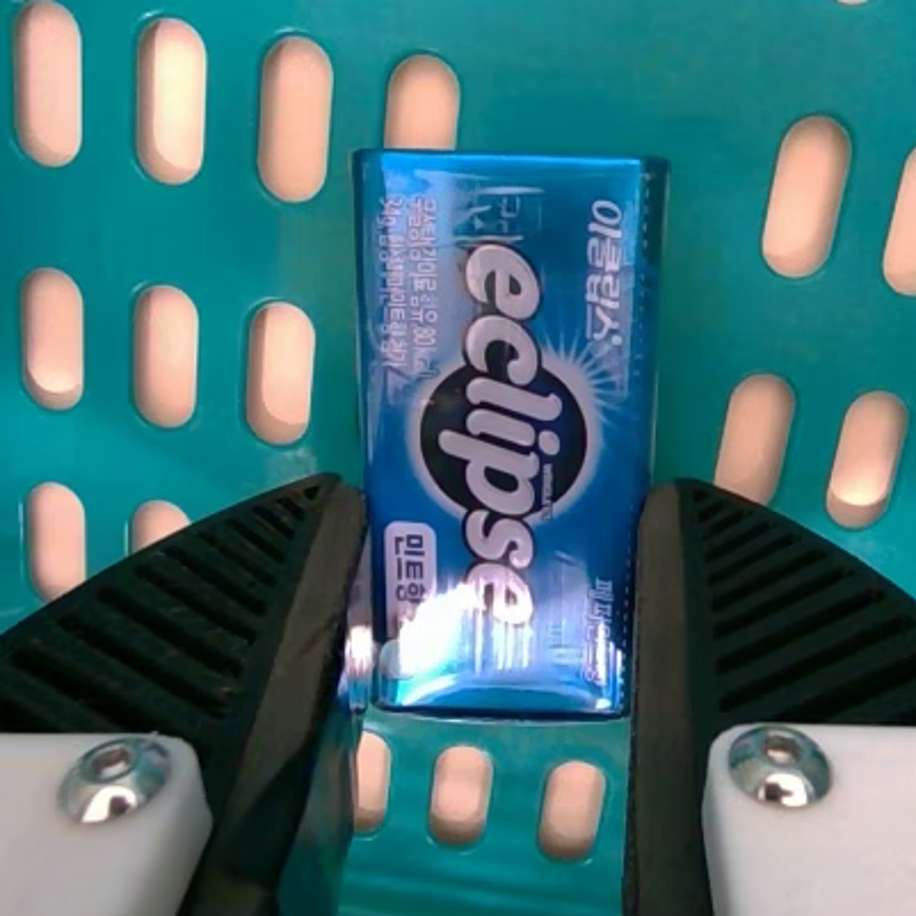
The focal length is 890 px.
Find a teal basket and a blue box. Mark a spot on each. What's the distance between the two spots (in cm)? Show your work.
Teal basket: pixel (670, 26), depth: about 12.3 cm
Blue box: pixel (508, 268), depth: about 11.1 cm
Offset in the image plane: about 4.2 cm
Depth offset = 12.3 - 11.1 = 1.2 cm
Total distance = sqrt(offset in the image plane^2 + depth offset^2) = sqrt(4.2^2 + 1.2^2) = 4.4 cm
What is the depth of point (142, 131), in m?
0.129
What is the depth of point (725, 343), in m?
0.135
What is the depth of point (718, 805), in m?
0.064
